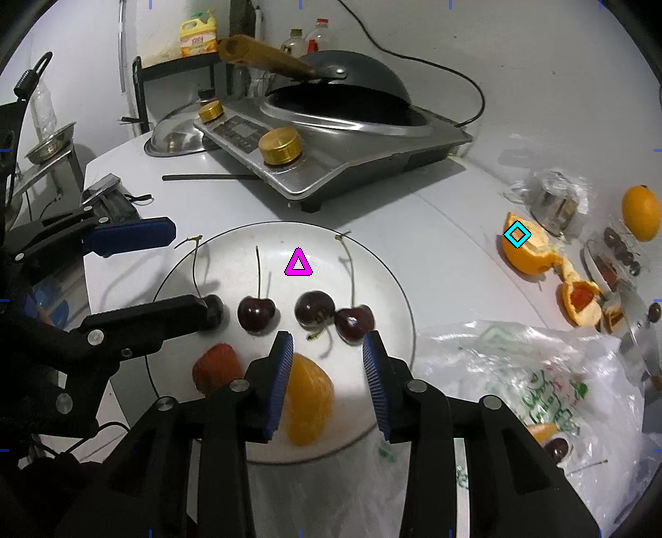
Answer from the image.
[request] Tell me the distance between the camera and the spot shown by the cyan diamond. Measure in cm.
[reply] 23.8 centimetres
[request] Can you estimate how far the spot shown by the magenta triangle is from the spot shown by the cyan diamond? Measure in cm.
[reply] 25.2 centimetres
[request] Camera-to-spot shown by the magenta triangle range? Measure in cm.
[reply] 21.9 centimetres
